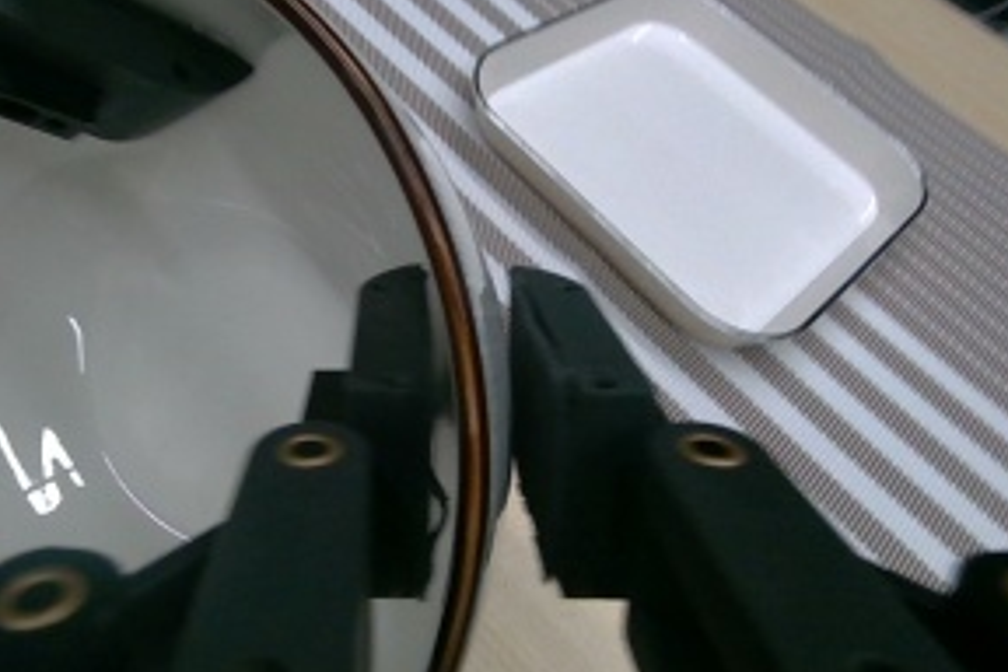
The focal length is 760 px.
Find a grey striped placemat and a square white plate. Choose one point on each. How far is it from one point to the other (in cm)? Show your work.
Grey striped placemat: pixel (939, 411), depth ≈ 26.4 cm
Square white plate: pixel (733, 183), depth ≈ 30.5 cm
Difference in the image plane ≈ 10.1 cm
Depth difference = 30.5 - 26.4 = 4.1 cm
Distance = sqrt(difference in the image plane^2 + depth difference^2) = sqrt(10.1^2 + 4.1^2) = 10.9 cm
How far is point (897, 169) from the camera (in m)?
0.31
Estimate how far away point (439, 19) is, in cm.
32.8
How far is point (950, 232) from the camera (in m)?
0.32
